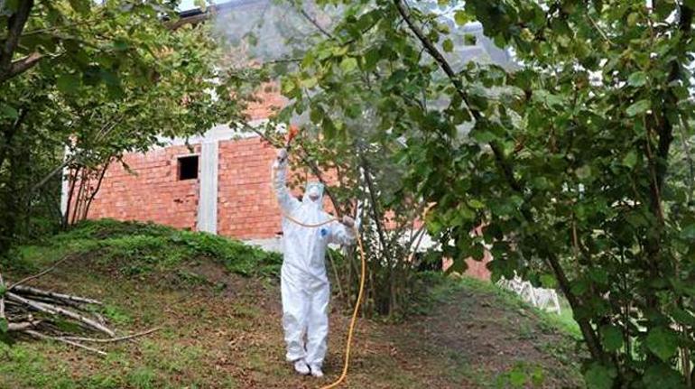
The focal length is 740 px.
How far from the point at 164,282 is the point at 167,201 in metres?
5.42

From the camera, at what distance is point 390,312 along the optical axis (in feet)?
26.2

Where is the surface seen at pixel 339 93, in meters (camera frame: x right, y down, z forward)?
(-0.03, -0.39, 2.86)

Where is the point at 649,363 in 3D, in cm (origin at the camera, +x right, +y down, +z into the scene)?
(115, 64, 282)

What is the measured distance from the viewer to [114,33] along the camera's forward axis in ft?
9.30

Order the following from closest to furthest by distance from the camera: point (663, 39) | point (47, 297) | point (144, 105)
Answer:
point (663, 39)
point (47, 297)
point (144, 105)

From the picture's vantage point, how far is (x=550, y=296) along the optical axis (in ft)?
42.0

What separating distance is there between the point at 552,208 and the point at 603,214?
0.20 metres

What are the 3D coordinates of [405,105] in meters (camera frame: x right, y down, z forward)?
(0.23, -0.36, 2.98)

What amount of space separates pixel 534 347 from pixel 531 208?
4.94 metres

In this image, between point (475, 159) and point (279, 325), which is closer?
point (475, 159)

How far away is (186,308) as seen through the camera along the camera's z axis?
7.38 metres

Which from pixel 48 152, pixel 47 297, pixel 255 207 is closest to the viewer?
pixel 47 297

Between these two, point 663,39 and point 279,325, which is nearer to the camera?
point 663,39

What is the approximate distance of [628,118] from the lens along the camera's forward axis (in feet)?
9.35

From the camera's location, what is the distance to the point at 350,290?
808cm

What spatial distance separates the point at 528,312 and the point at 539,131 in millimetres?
6289

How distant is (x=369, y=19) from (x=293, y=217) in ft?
11.2

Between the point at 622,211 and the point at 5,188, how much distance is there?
573 cm

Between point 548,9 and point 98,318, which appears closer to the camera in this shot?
point 548,9

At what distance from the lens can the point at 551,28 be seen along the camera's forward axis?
2805mm

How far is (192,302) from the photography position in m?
7.62

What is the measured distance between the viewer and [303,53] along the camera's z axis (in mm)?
3627
